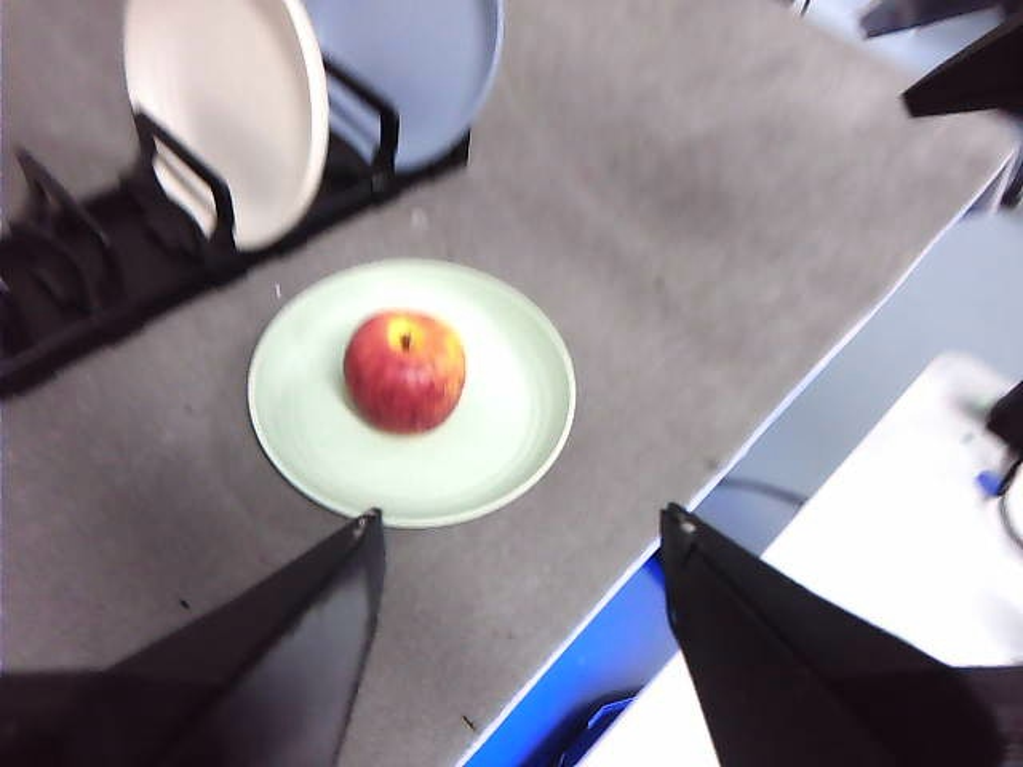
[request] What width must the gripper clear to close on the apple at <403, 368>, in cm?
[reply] around 7.0 cm
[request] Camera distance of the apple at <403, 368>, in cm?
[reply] around 40.7 cm
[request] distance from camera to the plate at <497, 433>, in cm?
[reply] around 45.8 cm
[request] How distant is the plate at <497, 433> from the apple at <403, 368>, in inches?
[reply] around 3.3 in
